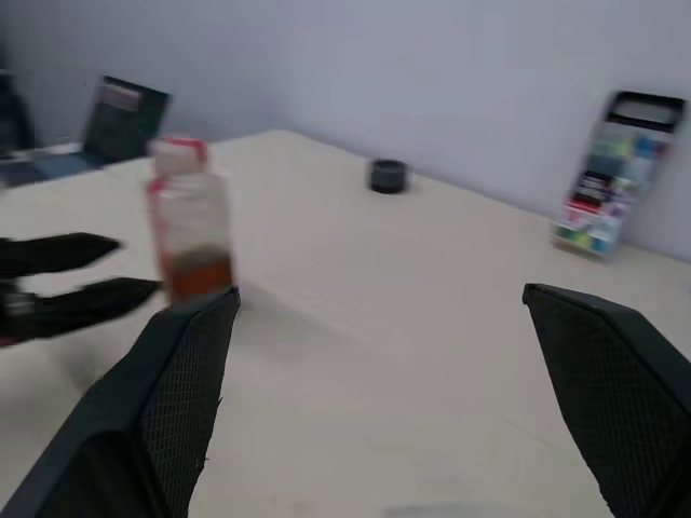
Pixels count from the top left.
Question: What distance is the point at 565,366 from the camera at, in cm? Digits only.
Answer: 8.7

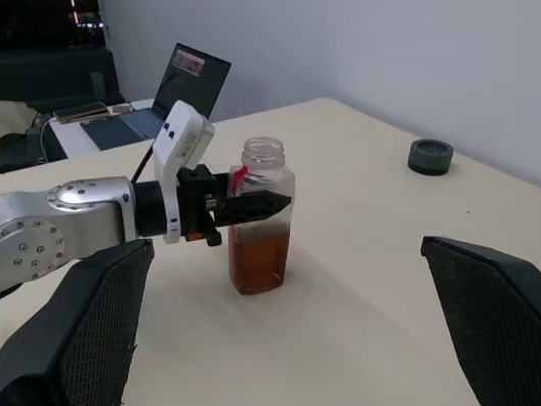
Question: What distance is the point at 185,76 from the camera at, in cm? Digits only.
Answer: 97.8

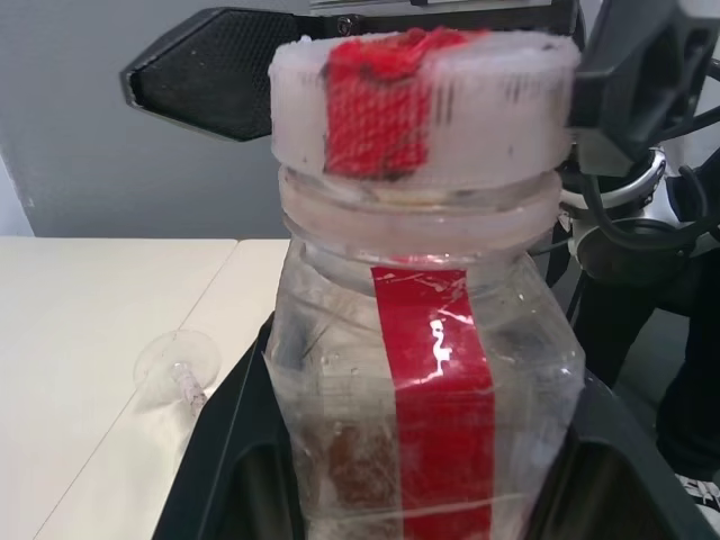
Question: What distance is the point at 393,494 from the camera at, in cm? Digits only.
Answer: 6.1

